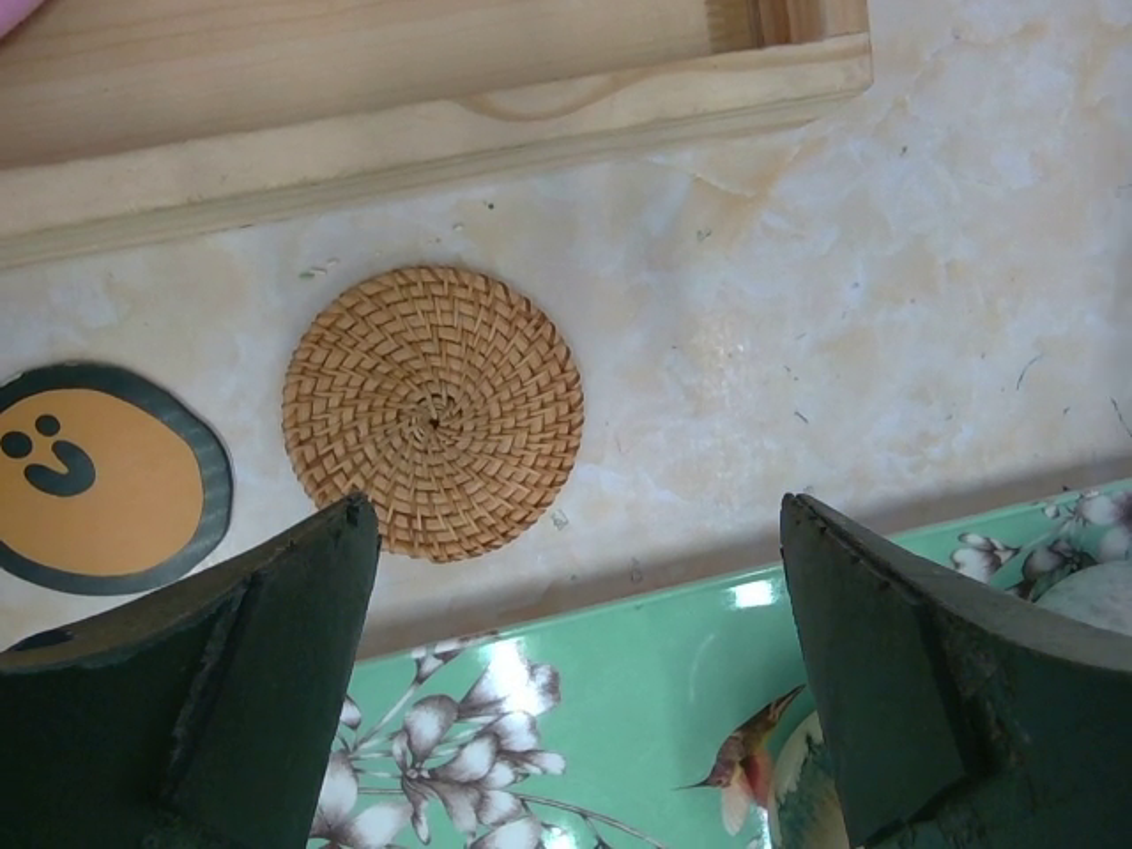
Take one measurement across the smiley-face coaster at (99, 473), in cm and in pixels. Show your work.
True span ≈ 8.2 cm
Edge pixels: (117, 368), (117, 595)
Span in pixels = 595 - 368 = 227 px
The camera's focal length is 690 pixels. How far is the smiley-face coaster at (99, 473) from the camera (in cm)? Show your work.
Distance from the camera = focal length × true span / span in pixels = 690 × 8.2 / 227 = 24.9 cm
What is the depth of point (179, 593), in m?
0.093
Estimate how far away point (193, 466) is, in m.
0.242
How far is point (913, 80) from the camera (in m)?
0.262
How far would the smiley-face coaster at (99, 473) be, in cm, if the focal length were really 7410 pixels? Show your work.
Distance from the camera = focal length × true span / span in pixels = 7410 × 8.2 / 227 = 267.7 cm
